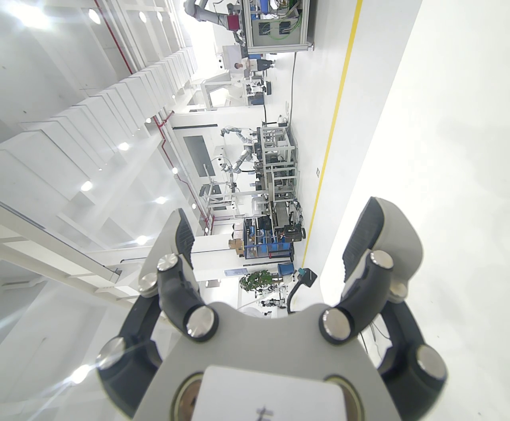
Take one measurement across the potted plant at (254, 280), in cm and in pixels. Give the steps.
True span ≈ 110.9 cm
Endpoints: (240, 285), (271, 275)
Span in the image = sqrt((271 - 240)^2 + (285 - 275)^2) = 33 px
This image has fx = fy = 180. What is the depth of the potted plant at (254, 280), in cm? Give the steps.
Depth = focal length * true span / span in the image = 180 * 110.9 / 33 = 604.9 cm
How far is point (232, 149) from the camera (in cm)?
610.3
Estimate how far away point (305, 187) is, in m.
3.716
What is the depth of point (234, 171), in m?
4.104
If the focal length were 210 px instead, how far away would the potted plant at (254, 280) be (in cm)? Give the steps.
Depth = focal length * true span / span in the image = 210 * 110.9 / 33 = 705.7 cm
